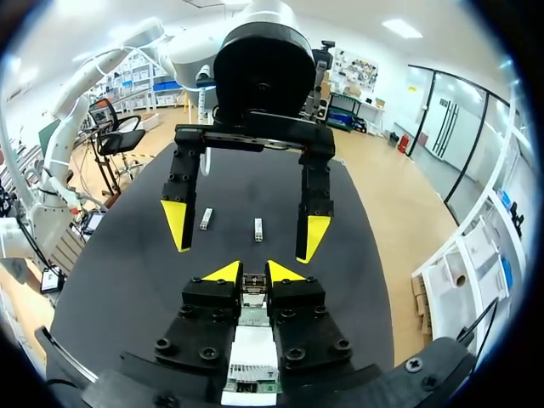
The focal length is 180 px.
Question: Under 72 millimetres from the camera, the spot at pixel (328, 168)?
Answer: No.

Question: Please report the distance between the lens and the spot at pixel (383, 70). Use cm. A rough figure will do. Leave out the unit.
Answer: 254

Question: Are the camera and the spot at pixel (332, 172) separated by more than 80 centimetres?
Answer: No.

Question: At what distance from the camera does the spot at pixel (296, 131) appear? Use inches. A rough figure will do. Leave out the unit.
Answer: 5

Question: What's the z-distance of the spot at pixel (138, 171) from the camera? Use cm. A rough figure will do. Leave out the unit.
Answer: 166

